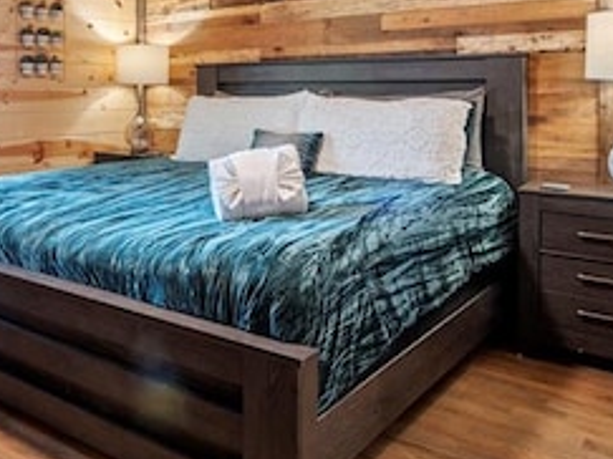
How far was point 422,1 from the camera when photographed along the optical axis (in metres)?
4.10

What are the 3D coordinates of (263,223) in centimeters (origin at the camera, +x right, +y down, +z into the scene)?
(-16, -3, 250)

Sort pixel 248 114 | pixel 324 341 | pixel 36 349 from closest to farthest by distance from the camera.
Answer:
1. pixel 324 341
2. pixel 36 349
3. pixel 248 114

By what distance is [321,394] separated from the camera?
81.4 inches

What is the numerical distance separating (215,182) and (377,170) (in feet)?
3.89

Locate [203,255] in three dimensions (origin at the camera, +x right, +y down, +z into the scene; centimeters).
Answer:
(-31, 7, 215)

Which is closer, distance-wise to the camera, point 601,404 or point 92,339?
point 92,339

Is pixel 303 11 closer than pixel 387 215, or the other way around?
pixel 387 215

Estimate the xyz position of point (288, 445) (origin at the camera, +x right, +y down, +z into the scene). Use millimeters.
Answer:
(-61, 521, 1915)

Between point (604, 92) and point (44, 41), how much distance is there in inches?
125

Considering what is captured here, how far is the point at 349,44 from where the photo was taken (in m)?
4.36

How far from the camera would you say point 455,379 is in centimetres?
325

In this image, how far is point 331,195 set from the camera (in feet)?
10.1

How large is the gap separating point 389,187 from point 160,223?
1179mm

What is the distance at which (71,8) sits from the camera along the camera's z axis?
181 inches

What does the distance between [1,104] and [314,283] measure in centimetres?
302

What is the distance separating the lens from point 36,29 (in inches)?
170

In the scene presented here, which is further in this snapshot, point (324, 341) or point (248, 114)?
point (248, 114)

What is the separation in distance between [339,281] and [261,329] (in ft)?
0.89

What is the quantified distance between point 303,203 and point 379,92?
1676 mm

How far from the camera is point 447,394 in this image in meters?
3.09

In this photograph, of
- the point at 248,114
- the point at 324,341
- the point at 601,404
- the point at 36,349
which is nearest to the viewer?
the point at 324,341

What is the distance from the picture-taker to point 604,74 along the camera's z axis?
3282mm
